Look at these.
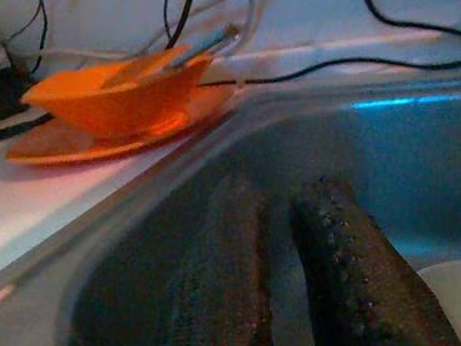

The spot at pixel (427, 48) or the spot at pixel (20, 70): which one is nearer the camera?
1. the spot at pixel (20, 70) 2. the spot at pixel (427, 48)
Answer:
2.
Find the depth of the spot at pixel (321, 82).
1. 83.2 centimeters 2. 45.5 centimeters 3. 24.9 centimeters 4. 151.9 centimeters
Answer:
2.
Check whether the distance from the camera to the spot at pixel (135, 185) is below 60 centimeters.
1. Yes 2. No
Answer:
1.
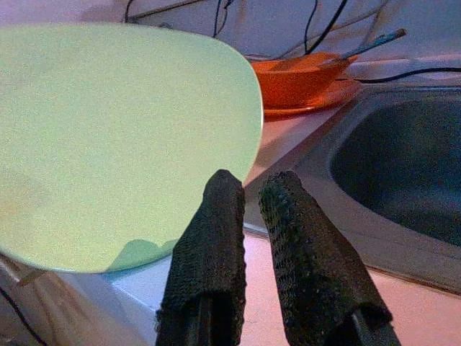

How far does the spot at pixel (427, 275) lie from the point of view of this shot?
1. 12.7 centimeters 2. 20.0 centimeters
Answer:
1.
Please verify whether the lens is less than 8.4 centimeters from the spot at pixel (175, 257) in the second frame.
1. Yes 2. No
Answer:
1.
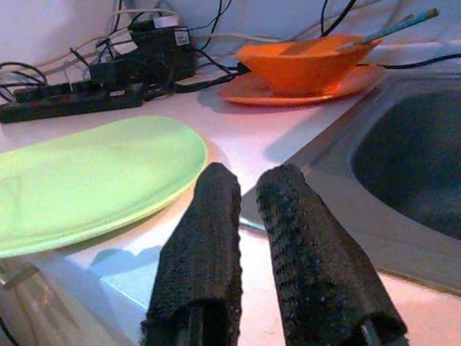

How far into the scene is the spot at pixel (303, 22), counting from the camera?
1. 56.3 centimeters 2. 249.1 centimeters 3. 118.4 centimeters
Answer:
1.
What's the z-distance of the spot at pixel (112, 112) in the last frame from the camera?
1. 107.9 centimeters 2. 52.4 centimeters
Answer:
2.
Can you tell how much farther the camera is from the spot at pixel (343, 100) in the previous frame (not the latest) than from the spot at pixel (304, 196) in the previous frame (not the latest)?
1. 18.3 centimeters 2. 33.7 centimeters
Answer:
2.
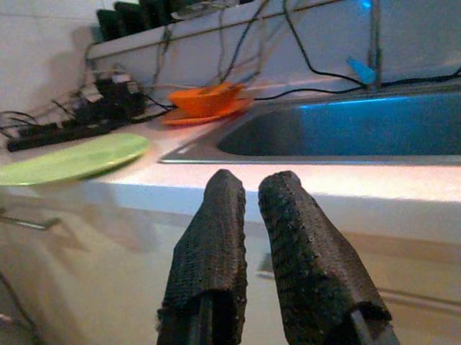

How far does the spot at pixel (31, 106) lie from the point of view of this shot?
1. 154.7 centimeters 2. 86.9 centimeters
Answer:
2.
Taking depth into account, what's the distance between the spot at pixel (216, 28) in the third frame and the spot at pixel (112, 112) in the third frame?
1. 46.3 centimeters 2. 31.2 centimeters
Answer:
2.
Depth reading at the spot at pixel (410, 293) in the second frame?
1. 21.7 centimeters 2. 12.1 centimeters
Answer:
2.
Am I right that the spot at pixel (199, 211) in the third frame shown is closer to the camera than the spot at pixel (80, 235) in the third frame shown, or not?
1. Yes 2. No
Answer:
1.
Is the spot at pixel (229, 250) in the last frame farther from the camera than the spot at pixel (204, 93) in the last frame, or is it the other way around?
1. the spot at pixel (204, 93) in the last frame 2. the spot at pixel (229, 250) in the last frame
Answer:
1.
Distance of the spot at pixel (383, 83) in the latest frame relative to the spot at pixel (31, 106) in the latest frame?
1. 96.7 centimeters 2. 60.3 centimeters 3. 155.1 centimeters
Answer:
1.
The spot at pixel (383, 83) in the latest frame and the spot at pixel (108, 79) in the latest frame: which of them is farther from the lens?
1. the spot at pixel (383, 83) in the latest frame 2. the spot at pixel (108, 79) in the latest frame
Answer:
2.
